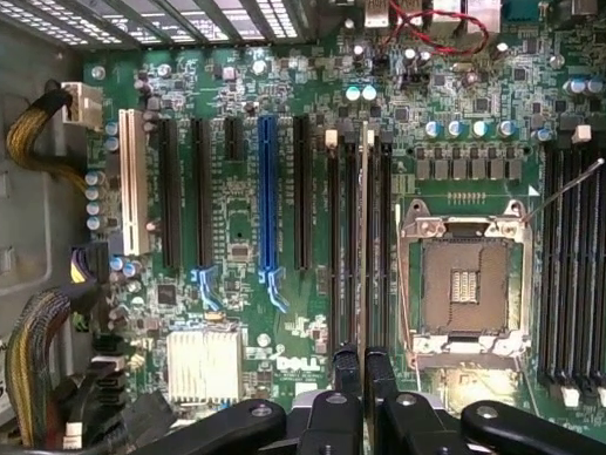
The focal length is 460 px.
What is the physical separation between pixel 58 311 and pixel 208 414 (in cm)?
12.2

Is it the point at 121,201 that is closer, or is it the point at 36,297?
the point at 36,297

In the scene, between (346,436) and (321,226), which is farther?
(321,226)

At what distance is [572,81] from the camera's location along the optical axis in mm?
248

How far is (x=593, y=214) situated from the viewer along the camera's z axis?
25.4 centimetres

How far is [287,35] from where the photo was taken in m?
0.255

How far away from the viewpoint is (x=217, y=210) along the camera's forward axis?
28.4 centimetres

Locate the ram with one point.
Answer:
(363, 232)

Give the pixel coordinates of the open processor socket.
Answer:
[463, 285]

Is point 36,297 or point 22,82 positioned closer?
point 36,297

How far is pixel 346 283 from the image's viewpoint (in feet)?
0.904

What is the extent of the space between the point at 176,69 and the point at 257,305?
151 mm

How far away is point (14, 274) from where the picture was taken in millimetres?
244

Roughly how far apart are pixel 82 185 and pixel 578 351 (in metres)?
0.312

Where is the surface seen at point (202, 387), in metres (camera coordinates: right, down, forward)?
(-0.062, 0.099, 0.286)

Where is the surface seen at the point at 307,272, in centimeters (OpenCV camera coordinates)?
(0.3, 2.7, 28.1)

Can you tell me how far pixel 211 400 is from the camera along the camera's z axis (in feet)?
0.953

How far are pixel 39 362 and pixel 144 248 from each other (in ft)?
0.287

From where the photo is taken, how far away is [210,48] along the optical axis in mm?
277
